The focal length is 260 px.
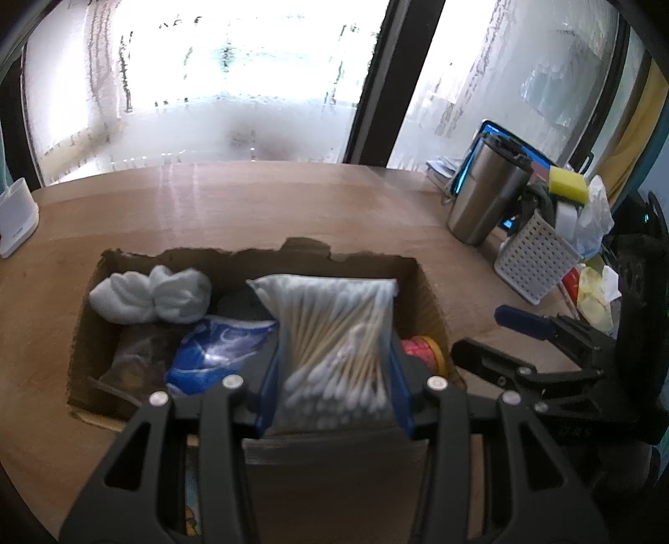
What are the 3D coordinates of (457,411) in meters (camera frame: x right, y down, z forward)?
(0.038, 0.043, 0.063)

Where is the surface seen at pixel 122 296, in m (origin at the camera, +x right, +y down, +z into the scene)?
(-0.142, 0.018, 0.128)

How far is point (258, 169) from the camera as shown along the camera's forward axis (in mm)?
372

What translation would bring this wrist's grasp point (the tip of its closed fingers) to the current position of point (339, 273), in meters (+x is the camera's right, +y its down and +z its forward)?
(0.005, -0.031, 0.067)

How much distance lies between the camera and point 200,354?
0.132 meters

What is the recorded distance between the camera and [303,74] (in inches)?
13.48

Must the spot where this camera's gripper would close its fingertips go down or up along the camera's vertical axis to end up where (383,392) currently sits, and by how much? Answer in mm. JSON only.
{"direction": "down", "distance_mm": 18}

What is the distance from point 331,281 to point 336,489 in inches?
6.10

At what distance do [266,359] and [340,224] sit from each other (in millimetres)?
248

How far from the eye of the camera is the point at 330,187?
1.237ft

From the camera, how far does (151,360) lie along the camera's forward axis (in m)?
0.122

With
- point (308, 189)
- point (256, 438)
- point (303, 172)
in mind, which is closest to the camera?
point (256, 438)

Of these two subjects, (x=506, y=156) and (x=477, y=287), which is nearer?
(x=506, y=156)

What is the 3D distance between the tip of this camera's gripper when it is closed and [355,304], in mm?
24

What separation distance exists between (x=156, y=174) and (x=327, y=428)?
41.6 centimetres

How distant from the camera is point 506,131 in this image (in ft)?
1.109

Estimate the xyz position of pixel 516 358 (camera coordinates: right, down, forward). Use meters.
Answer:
(0.099, 0.048, 0.107)

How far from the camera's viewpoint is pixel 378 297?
124mm

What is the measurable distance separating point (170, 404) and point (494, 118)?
697mm

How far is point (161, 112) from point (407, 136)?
1.525 feet

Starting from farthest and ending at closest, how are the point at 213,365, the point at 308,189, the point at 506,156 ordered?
the point at 308,189
the point at 506,156
the point at 213,365

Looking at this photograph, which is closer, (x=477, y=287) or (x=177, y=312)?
(x=177, y=312)

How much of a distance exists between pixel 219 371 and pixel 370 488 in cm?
14.2

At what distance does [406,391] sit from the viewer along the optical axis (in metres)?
0.076

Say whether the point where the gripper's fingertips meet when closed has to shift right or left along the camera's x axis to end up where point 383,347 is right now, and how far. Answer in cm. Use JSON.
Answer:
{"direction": "right", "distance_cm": 2.2}

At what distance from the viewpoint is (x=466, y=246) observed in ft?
1.165

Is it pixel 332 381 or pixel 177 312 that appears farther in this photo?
pixel 177 312
